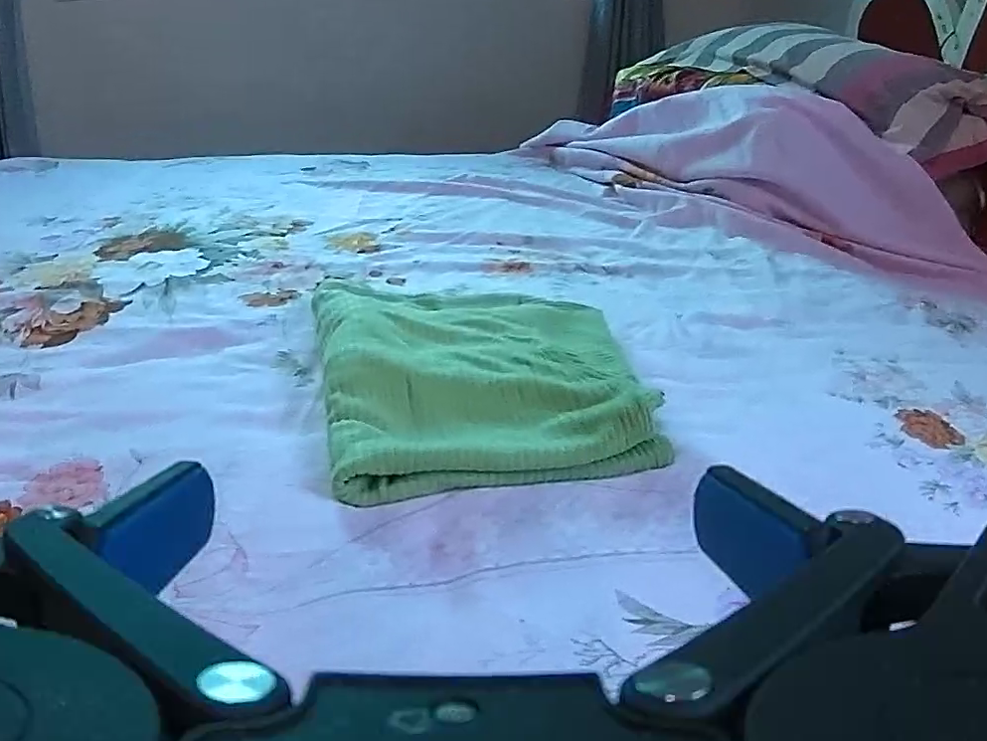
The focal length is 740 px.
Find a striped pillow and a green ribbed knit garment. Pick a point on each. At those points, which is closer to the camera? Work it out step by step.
Striped pillow: at (936, 111), depth ≈ 93.0 cm
Green ribbed knit garment: at (445, 390), depth ≈ 49.1 cm
Compare the depths: 49.1 < 93.0
Closer to the camera: green ribbed knit garment
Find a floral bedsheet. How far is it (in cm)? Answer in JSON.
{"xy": [48, 331], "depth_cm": 60.0}
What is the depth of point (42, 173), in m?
1.210
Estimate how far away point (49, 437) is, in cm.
44.3
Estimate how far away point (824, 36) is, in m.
1.134
